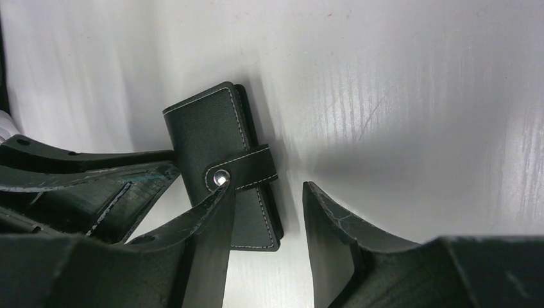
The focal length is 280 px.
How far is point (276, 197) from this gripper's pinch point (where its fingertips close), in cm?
2.8

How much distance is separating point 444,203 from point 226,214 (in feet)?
0.306

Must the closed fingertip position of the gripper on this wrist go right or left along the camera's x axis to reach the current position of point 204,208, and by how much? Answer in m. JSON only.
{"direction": "left", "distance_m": 0.023}

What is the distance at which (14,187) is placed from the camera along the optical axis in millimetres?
167

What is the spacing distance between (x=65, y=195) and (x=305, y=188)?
0.167m

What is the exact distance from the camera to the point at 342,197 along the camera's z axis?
0.148 m

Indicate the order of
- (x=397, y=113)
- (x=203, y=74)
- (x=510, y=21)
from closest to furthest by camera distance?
(x=510, y=21)
(x=397, y=113)
(x=203, y=74)

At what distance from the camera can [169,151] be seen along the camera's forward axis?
224 mm

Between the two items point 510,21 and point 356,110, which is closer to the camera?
point 510,21

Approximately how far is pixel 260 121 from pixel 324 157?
0.047 m

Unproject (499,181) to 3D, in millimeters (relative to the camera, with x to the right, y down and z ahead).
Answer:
(89, 10, 106)

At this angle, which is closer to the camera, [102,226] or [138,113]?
[102,226]

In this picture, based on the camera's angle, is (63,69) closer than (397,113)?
No

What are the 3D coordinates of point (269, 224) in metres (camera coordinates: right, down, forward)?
(-0.001, 0.042, 0.166)

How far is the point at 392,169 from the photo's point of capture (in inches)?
5.10

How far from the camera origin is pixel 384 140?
12.9 centimetres

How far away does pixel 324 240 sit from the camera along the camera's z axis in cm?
8.4

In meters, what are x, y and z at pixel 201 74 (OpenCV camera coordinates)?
(-0.048, -0.055, 0.191)

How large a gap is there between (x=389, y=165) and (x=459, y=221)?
3.6 centimetres

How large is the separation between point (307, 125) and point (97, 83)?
0.248 meters

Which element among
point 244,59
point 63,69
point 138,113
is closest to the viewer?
point 244,59

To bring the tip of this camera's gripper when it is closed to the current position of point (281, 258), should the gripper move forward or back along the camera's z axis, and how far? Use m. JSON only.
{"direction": "forward", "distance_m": 0.037}

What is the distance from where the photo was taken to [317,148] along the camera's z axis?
0.494ft

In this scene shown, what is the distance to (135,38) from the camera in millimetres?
229

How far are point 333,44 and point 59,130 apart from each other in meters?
0.416

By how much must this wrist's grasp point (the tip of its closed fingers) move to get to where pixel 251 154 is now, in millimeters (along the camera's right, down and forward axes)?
(-9, -17, 8)

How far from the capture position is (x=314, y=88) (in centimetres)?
14.4
